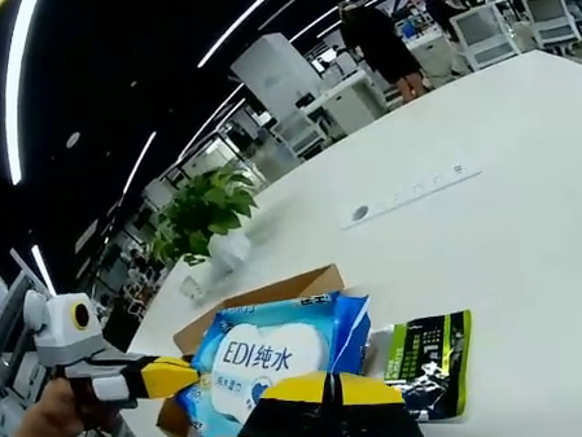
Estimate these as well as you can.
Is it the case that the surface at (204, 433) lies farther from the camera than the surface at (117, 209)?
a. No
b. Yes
a.
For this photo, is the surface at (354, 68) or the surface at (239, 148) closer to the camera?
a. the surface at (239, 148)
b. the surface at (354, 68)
b.
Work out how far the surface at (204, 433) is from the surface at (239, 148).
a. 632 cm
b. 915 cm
a.
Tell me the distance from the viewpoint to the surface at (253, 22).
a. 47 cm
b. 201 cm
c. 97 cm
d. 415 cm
d.
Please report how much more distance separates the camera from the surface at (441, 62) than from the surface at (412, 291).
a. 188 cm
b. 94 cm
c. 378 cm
a.
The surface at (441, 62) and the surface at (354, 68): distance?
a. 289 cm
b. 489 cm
a.
